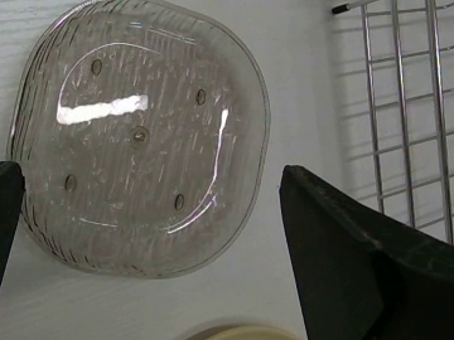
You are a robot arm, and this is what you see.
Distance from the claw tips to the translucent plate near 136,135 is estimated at 13 centimetres.
